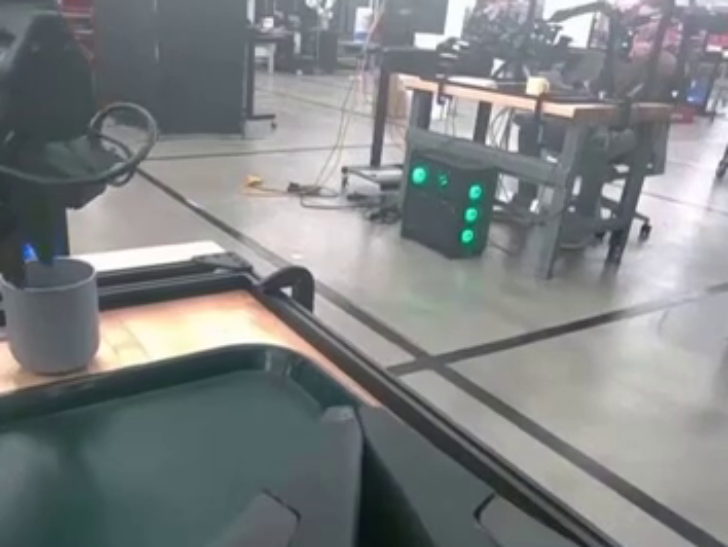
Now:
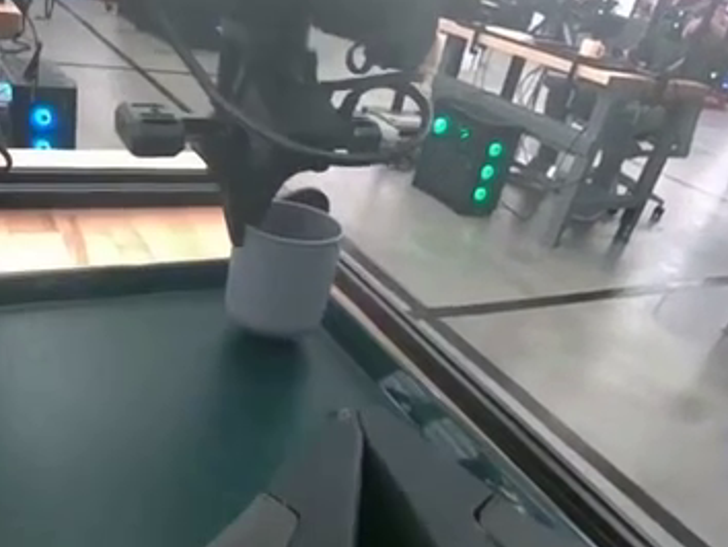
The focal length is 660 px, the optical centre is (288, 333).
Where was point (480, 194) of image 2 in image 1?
[467, 236]
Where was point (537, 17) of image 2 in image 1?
[497, 62]
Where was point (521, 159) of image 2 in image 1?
[502, 197]
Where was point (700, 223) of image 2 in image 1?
[688, 235]
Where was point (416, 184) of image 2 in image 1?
[404, 235]
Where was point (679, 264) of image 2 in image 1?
[675, 278]
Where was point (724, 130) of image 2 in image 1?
[698, 141]
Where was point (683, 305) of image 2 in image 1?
[686, 318]
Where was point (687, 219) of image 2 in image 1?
[676, 232]
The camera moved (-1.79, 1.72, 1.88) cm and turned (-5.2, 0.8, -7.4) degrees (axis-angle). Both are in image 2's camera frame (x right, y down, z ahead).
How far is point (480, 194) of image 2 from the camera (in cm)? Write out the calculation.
Match in image 1: (467, 236)
Lens distortion: small
Corrected for the turn = (467, 236) rotated by (5.2, -0.8, 7.4) degrees = (475, 198)
Disparity in x = 475 − 480 = -5 px, too small to triangulate
Depth by eye ≈ 361.2 cm
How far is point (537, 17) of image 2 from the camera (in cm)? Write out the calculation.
Match in image 1: (497, 62)
Lens distortion: small
Corrected for the turn = (497, 62) rotated by (5.2, -0.8, 7.4) degrees = (533, 21)
Disparity in x = 533 − 537 = -4 px, too small to triangulate
Depth by eye ≈ 343.3 cm
